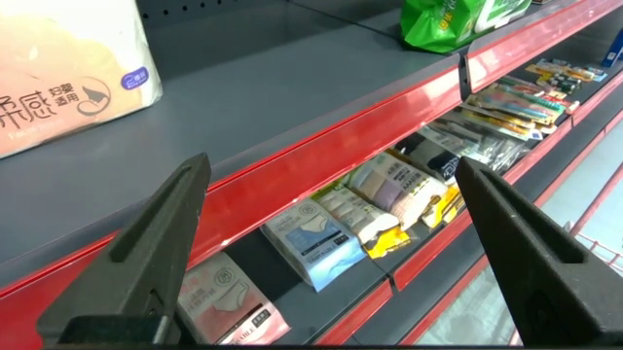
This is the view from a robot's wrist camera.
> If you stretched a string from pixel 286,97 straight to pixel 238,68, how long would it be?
Roughly 0.081 metres.
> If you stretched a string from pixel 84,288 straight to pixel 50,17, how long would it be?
Roughly 0.212 metres.
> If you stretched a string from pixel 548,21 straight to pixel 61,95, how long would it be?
Roughly 0.537 metres.
